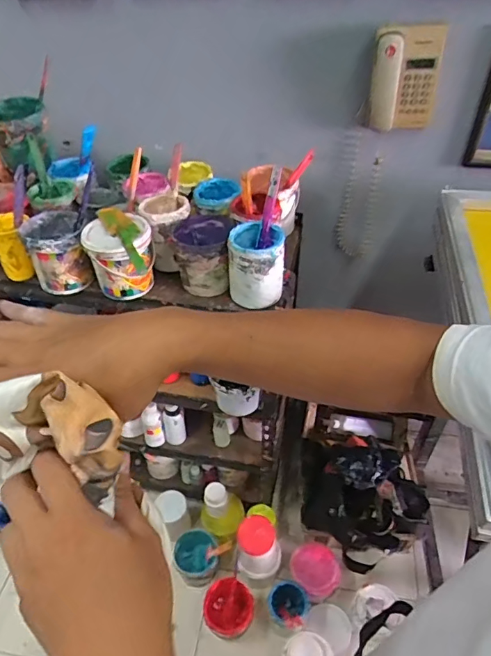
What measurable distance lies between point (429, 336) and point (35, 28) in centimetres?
111.5

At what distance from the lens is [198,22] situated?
0.965 meters

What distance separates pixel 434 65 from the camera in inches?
30.99

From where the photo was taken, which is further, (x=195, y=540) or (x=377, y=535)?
(x=195, y=540)

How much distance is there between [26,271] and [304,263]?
666 mm

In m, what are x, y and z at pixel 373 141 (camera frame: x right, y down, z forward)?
(0.262, -0.380, 0.953)

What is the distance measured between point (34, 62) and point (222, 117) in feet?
1.483

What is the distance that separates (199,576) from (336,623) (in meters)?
0.413

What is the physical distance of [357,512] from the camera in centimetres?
120.4

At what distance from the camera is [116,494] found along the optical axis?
29.1 centimetres

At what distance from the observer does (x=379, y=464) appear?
121.8cm

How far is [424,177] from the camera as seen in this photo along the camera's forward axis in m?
1.014

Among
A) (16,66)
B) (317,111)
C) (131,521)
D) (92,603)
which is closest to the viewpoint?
(92,603)

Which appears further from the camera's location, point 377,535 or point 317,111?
point 377,535

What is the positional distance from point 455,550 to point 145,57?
4.981 feet

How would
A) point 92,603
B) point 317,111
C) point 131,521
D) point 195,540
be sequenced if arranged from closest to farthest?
point 92,603, point 131,521, point 317,111, point 195,540

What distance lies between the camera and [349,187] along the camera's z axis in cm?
106.3

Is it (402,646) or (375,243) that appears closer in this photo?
(402,646)

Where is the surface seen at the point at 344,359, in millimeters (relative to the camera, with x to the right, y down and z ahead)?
(77, 25, 362)

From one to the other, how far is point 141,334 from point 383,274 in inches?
37.93

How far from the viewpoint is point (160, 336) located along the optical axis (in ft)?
0.993

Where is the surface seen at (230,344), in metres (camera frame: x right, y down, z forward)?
(-0.010, 0.011, 0.319)

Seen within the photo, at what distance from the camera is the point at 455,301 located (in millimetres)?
1031
